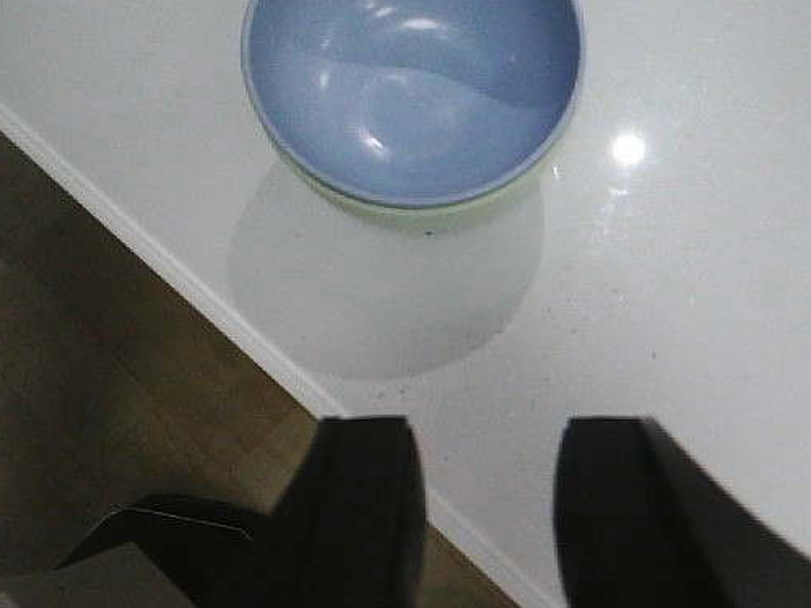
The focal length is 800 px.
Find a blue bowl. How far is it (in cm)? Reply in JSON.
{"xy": [415, 36], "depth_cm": 37.8}
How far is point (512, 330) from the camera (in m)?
0.344
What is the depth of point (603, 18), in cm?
41.3
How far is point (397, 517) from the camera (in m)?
0.092
